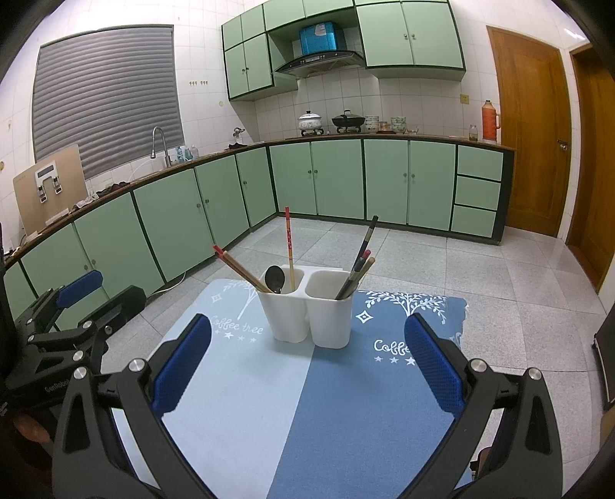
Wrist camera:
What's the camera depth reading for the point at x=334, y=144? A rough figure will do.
Approximately 179 cm.
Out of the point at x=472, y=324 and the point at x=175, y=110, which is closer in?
The point at x=472, y=324, it seems.
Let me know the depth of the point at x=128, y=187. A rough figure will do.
It's roughly 109 cm from the lens.
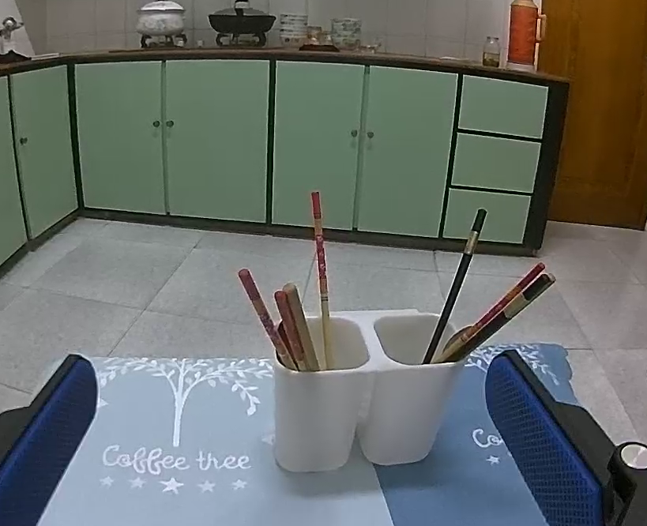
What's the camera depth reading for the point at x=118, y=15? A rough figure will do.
Approximately 220 cm.
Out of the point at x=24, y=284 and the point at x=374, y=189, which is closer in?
The point at x=24, y=284, it seems.
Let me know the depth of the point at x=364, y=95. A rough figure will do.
It's roughly 179 cm from the lens.
